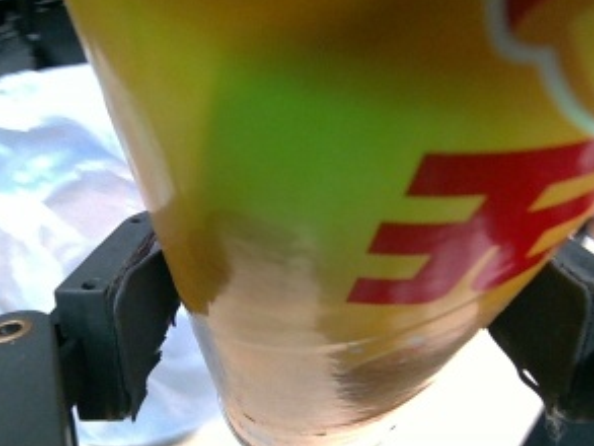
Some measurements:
Determine whether pixel (x=71, y=106) is positioned farther from the camera than the can at (x=349, y=205). Answer yes or no.

yes

Pixel (x=9, y=43) farther than pixel (x=122, y=365) by, in metres?

1.736

For the log: distance between pixel (x=71, y=106) and the can at (x=349, y=205), in metres?

0.335

Looking at this photo, is pixel (x=333, y=361) or pixel (x=76, y=230) farther from where the picture was taken?

pixel (x=76, y=230)

how far between pixel (x=9, y=43) and pixel (x=564, y=349)
Use metres.

2.276

Can you measure pixel (x=122, y=365) to pixel (x=114, y=213), in metres?

0.352

What's the depth of pixel (x=564, y=349) in this frame, in metres?

0.076

I want to know how far pixel (x=76, y=230) is from pixel (x=333, y=361). Use metres.

0.361

